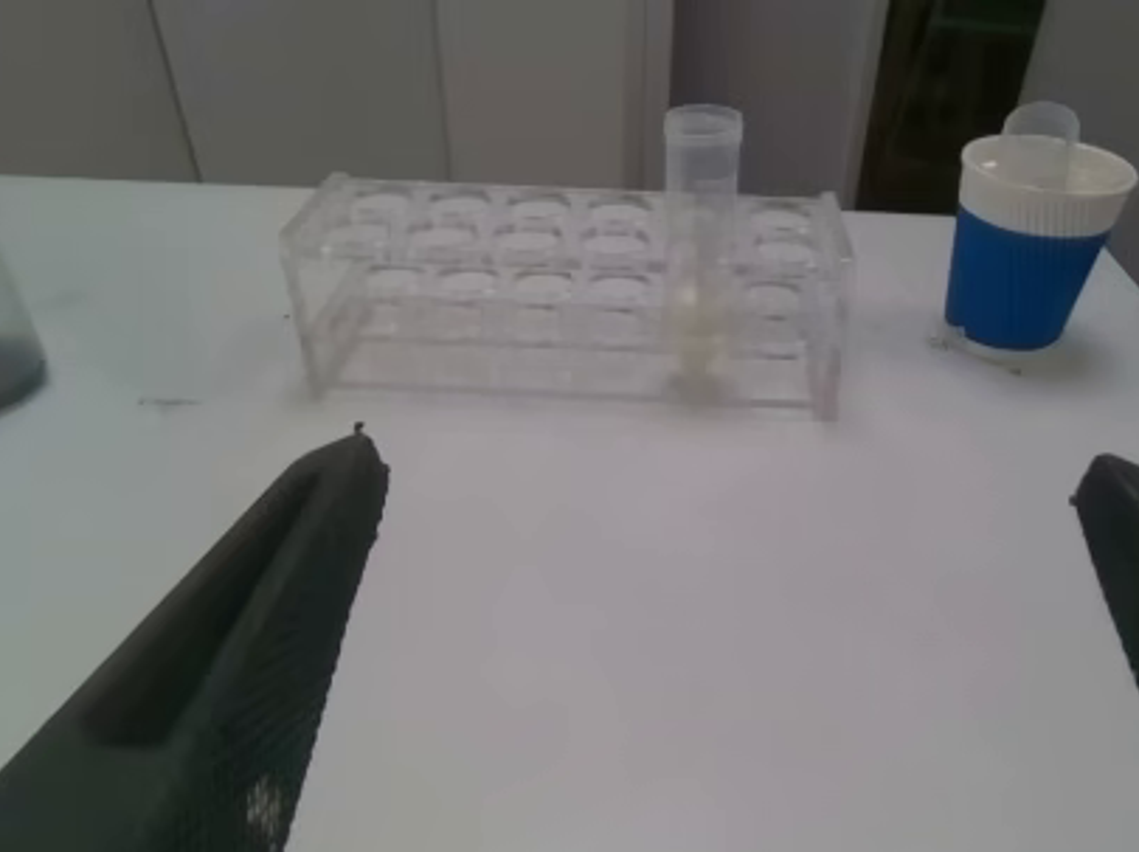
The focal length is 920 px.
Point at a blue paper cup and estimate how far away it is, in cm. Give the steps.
Pixel: (1033, 226)
Opposite edges: (953, 239), (1095, 255)
Apparent size = √((1095 - 953)² + (255 - 239)²) = 143 px
Real size ≈ 6.4 cm
Depth = focal length × real size / apparent size = 920 × 6.4 / 143 = 41.2 cm
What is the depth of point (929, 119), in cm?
273.4
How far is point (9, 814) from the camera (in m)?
0.07
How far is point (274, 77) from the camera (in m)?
1.31
